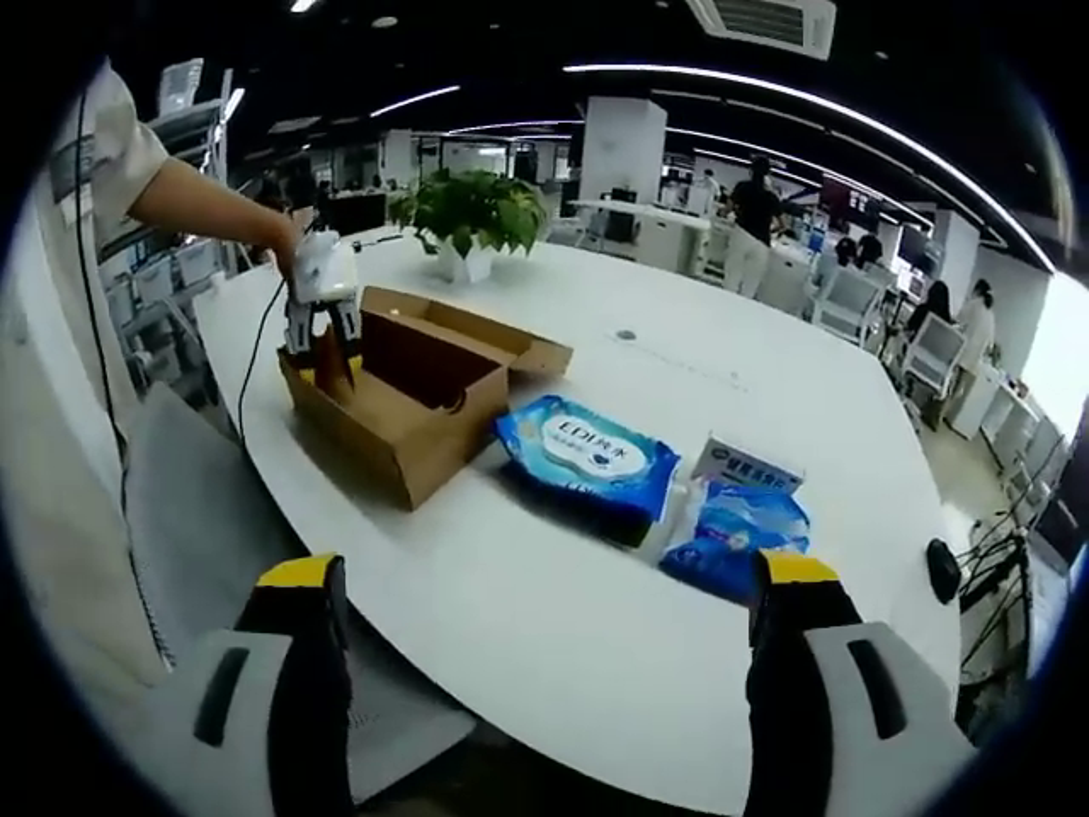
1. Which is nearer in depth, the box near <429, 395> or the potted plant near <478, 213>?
the box
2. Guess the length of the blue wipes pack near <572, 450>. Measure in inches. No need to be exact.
approximately 7 in
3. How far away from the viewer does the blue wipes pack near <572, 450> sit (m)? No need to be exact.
approximately 0.34 m
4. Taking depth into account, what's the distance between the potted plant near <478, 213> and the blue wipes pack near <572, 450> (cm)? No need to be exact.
approximately 63 cm
